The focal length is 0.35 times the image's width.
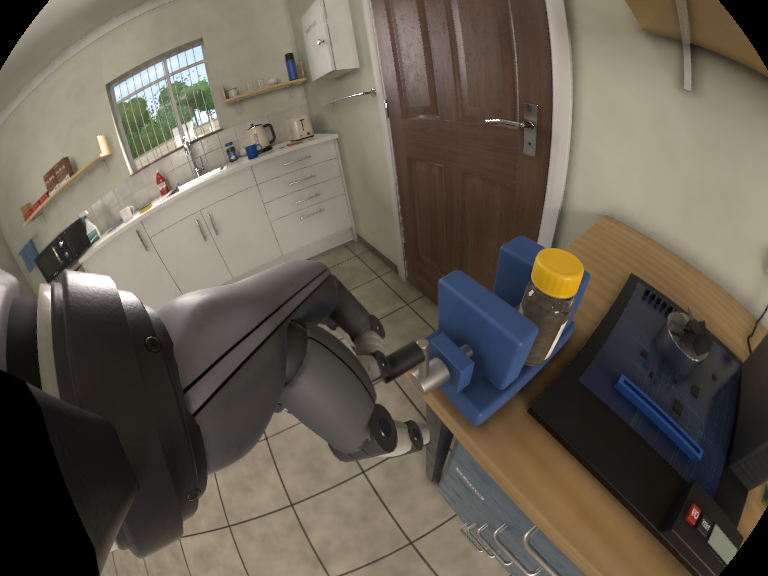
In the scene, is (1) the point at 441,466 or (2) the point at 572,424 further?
(1) the point at 441,466

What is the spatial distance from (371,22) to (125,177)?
2158 mm

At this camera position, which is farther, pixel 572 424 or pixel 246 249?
pixel 246 249

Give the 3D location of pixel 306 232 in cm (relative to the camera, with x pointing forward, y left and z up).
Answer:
(192.9, 58.7, 42.0)

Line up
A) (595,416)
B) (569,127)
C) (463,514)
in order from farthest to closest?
(463,514) → (569,127) → (595,416)

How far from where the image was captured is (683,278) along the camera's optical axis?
0.275m

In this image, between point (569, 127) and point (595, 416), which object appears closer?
point (595, 416)

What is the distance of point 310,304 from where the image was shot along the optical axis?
0.303 feet

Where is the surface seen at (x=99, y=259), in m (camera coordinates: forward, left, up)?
(1.078, 1.981, 0.198)

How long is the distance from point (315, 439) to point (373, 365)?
3.623ft

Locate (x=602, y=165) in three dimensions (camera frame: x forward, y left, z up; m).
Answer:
(0.427, -0.512, 0.287)

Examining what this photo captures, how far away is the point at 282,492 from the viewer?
2.633 ft

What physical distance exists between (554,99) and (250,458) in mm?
1659

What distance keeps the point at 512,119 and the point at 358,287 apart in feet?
4.443

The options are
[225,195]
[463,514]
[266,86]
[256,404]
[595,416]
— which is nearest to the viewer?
[256,404]

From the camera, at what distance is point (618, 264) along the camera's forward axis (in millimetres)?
337

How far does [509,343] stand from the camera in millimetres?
164

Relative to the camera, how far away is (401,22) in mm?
662

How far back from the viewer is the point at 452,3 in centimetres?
46.8

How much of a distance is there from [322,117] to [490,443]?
7.156ft

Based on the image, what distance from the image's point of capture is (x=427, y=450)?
549 millimetres

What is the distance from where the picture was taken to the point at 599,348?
0.735ft

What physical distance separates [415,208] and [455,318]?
3.764ft
